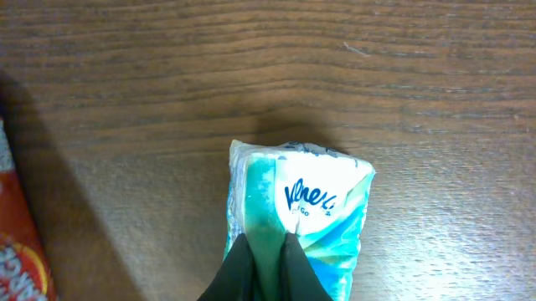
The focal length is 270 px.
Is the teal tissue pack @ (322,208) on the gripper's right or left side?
right

